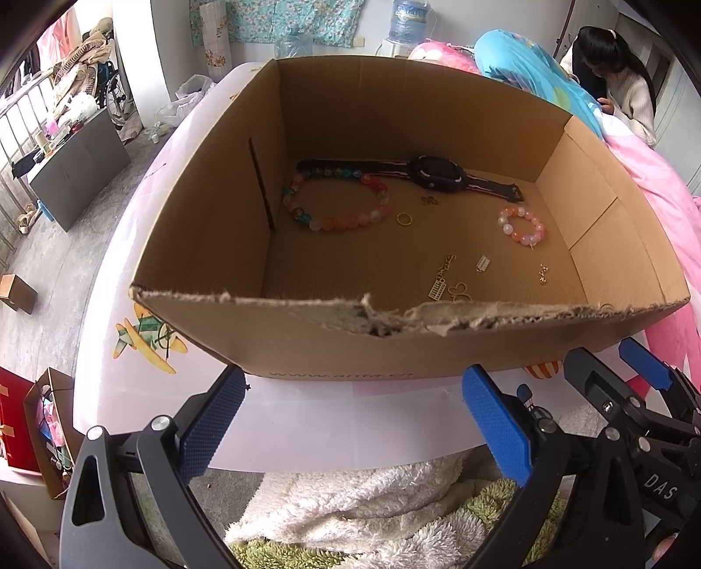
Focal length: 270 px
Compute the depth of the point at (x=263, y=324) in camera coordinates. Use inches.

2.5 in.

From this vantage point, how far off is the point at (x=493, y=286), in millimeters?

186 mm.

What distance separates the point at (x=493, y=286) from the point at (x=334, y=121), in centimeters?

19.4 cm.

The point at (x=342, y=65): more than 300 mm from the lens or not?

No.

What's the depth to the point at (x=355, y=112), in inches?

7.8 in.

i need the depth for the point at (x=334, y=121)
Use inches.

8.1 in.

